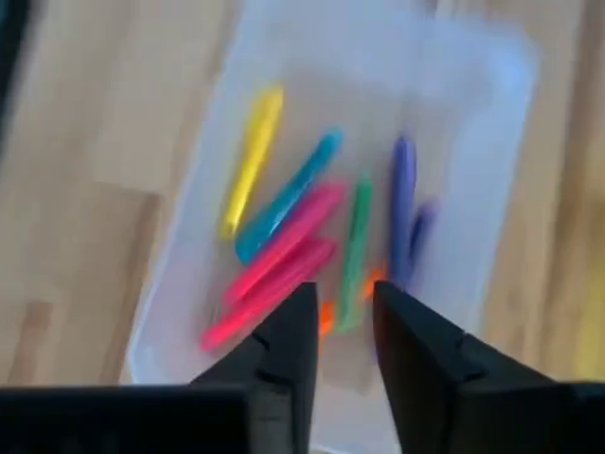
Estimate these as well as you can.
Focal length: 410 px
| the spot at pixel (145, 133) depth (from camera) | 220 millimeters |
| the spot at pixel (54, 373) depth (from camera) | 208 millimeters |
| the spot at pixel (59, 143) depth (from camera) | 218 millimeters |
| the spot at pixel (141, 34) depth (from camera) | 225 millimeters |
